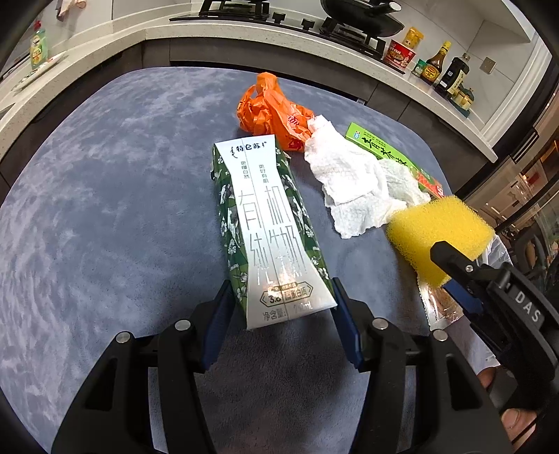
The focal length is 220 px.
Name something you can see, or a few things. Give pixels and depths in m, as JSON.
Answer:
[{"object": "green box", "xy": [392, 154], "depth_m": 0.216}, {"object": "green-and-white milk carton", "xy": [269, 227], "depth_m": 0.108}, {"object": "blue-grey table", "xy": [105, 217], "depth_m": 0.137}, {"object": "orange plastic bag", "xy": [273, 112], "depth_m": 0.158}]

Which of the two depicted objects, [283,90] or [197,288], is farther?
[283,90]

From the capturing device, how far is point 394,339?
6.3cm

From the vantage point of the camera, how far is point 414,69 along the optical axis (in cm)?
64.9

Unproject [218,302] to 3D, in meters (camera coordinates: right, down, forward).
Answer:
(-0.028, 0.035, 0.092)

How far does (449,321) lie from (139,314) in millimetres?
272

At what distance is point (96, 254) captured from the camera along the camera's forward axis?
12.1cm

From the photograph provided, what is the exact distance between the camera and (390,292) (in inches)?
6.31

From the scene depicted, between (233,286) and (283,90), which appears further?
(283,90)

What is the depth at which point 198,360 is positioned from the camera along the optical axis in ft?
0.198

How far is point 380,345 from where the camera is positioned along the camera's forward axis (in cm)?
6.4

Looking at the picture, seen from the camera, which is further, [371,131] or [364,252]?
[371,131]

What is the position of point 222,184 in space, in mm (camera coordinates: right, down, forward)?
(-35, -26, 126)

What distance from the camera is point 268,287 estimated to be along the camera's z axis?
95 mm

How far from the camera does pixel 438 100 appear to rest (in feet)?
1.539

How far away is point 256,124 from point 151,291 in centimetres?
15.2

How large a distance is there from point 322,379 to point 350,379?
0.022 m

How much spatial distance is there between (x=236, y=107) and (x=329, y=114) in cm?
13.8
